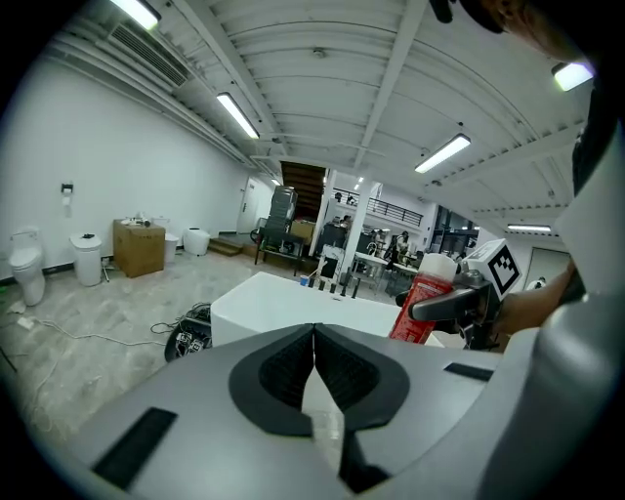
- The spot at (329, 271) and the spot at (284, 180): which of them is farther from the lens?
- The spot at (284, 180).
- depth from camera for the spot at (345, 157)
A rough figure will do.
- 3.1 metres.
- What's the camera's distance to the spot at (312, 185)? A rough figure will do.
- 4.2 metres.
